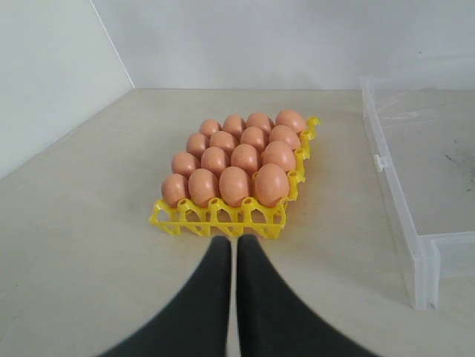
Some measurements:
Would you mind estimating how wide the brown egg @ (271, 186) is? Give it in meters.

~0.043 metres

